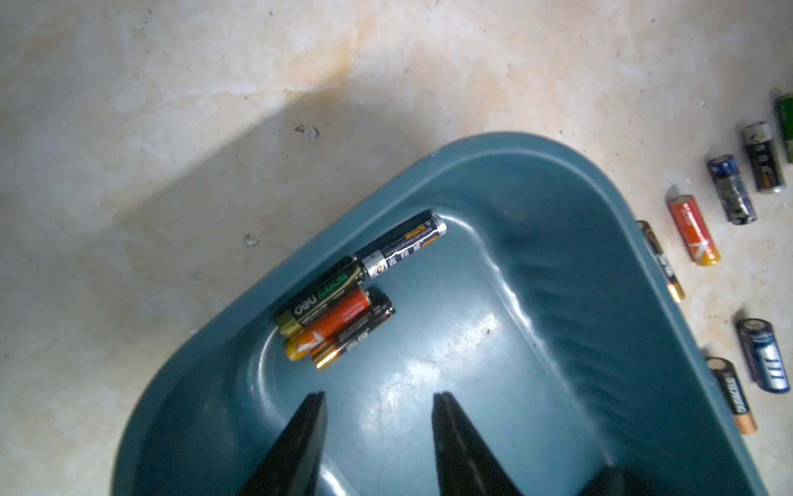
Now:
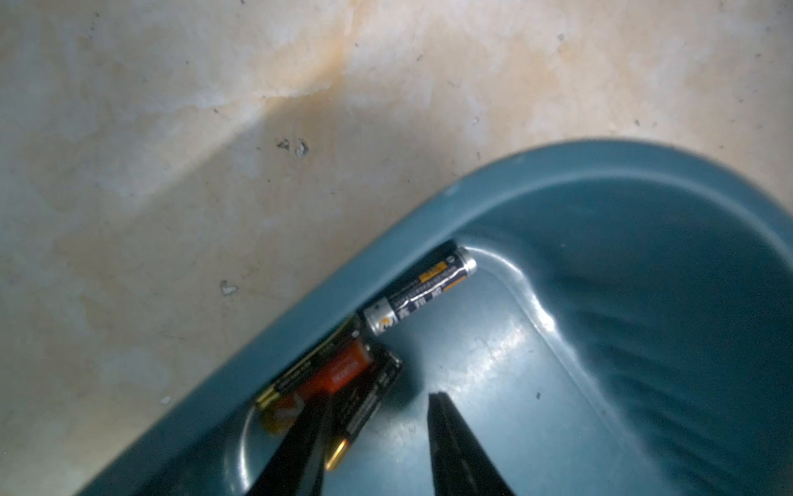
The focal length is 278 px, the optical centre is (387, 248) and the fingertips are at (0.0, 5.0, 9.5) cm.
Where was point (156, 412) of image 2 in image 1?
[184, 340]
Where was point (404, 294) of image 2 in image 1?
[393, 247]
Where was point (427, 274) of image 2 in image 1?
[410, 233]
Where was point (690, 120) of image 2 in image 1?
[597, 133]
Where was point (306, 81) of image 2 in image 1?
[319, 81]
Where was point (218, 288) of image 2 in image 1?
[242, 240]
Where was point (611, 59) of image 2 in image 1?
[543, 84]
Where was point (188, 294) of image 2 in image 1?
[217, 245]
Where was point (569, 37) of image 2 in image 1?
[515, 66]
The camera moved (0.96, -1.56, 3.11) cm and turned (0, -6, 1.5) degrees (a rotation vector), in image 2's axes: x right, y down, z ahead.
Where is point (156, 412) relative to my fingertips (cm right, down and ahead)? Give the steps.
In image 1: (184, 340)
Lens distortion: small
With the camera's turn undone = (184, 340) rotated by (0, 6, -1.5) degrees = (228, 339)
Parallax in y = 339 - 412 = -73 px
Pixels from centre = 339 - 248 = 91 px
Depth = (focal length * move down - pixels from centre * move ahead) / parallax = (278 * (-1.56) - 91 * 3.11) / (-73) = (-433.68 - 283.01) / (-73) = -716.69 / (-73) = 9.8 cm
Right of the camera ≈ -8.2 cm
Down from the camera ≈ 5.4 cm
From the fingertips = (right, down, depth) - fingertips = (-8.2, 5.4, 9.8) - (0.0, 5.0, 9.5) = (-8.2, 0.4, 0.3) cm
Between the fingers? no
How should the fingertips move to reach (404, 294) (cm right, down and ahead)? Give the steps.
In image 1: (393, 247)
Lens distortion: small
With the camera's turn undone = (393, 247) rotated by (0, 6, -1.5) degrees = (422, 246)
Parallax in y = 246 - 294 = -48 px
Pixels from centre = 246 - 248 = -2 px
Depth = (focal length * move down - pixels from centre * move ahead) / parallax = (278 * (-1.56) - (-2) * 3.11) / (-48) = (-433.68 - (-6.22)) / (-48) = -427.46 / (-48) = 8.9 cm
Right of the camera = (x - centre x) * depth / focal length = (404 - 387) * 8.9 / 278 = 0.5 cm
Down from the camera = (y - centre y) * depth / focal length = (294 - 248) * 8.9 / 278 = 1.5 cm
From the fingertips = (right, down, depth) - fingertips = (0.5, 1.5, 8.9) - (0.0, 5.0, 9.5) = (0.5, -3.5, -0.6) cm
Between the fingers? no
